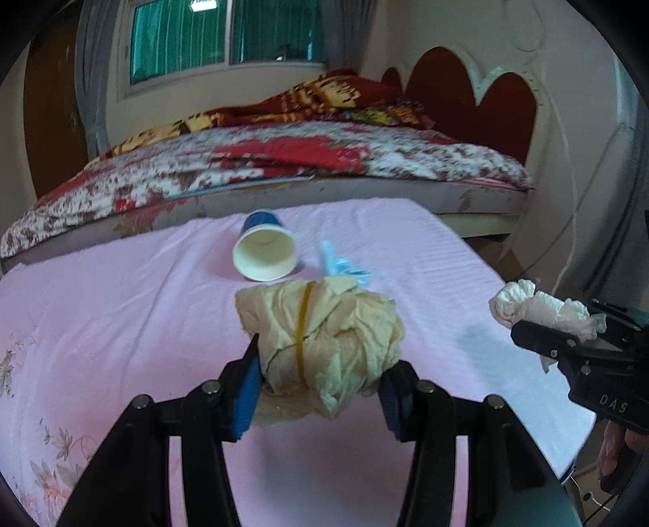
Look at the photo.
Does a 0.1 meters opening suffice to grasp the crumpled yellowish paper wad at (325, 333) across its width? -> Yes
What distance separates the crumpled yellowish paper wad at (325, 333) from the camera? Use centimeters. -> ~8.9 centimeters
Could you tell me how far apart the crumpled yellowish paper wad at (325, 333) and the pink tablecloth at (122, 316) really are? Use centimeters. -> ~28.3 centimeters
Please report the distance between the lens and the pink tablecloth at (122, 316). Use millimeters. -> ~233 millimeters
